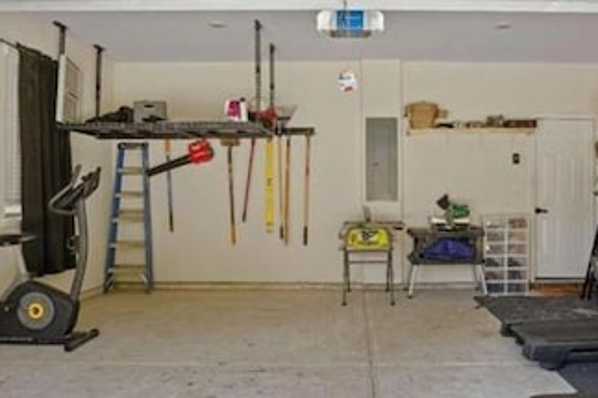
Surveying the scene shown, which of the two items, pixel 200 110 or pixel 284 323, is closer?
pixel 284 323

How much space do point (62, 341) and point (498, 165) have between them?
5046mm

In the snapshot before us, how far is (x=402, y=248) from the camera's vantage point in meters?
6.63

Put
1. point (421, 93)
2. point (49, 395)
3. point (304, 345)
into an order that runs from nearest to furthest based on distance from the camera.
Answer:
point (49, 395)
point (304, 345)
point (421, 93)

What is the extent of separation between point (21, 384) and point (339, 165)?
13.5 feet

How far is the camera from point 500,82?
653cm

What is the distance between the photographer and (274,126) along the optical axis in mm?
6027

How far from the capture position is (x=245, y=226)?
690cm

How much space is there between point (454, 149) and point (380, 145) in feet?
3.06

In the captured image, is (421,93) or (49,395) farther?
(421,93)

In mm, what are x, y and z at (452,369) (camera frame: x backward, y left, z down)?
(-3654, -1084, 1188)

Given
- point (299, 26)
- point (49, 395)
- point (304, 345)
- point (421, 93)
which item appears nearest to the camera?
point (49, 395)

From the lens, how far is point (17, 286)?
4779 millimetres

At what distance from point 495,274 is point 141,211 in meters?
4.46

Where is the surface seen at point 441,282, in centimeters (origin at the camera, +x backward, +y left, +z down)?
(-660, -181, 105)

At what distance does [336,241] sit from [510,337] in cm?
280

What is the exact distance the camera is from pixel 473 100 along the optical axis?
659 cm

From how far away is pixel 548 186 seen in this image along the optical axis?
6.47 metres

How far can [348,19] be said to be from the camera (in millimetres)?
3592

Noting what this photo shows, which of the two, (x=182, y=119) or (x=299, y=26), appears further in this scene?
(x=182, y=119)

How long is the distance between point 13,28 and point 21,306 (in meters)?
2.44

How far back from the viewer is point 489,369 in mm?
3632

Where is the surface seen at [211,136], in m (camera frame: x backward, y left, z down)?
(-6.42, 0.96, -0.73)
